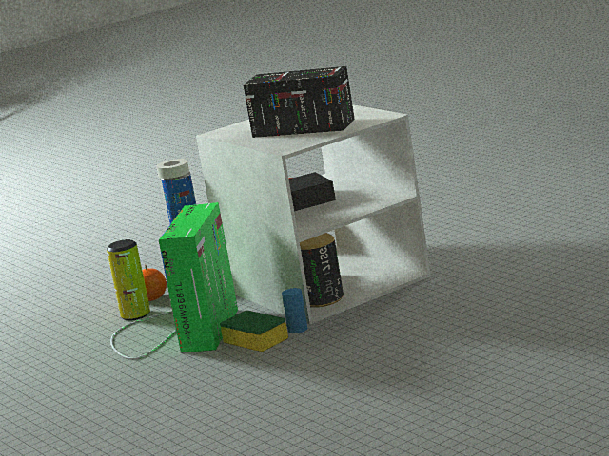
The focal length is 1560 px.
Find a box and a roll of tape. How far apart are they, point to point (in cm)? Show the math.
Box: pixel (198, 276), depth ≈ 247.8 cm
Roll of tape: pixel (172, 168), depth ≈ 273.4 cm
Offset across the image ≈ 19.3 cm
Depth offset = 273.4 - 247.8 = 25.6 cm
Total distance = √(offset across the image² + depth offset²) = √(19.3² + 25.6²) = 32.1 cm
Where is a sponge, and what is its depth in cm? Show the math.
Location: (254, 331)
Opposite edges: (220, 323), (287, 338)
Size in the image = √((287 - 220)² + (338 - 323)²) = 69 px
Actual size ≈ 11.3 cm
Distance from the camera = focal length · actual size / size in the image = 1560 · 11.3 / 69 = 255.5 cm
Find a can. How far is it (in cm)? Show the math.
Location: (322, 270)
Opposite edges: (316, 236), (327, 304)
Size in the image = √((327 - 316)² + (304 - 236)²) = 69 px
Actual size ≈ 11.6 cm
Distance from the camera = focal length · actual size / size in the image = 1560 · 11.6 / 69 = 262.3 cm
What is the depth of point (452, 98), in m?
3.88
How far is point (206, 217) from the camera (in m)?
2.54
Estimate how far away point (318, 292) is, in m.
2.60
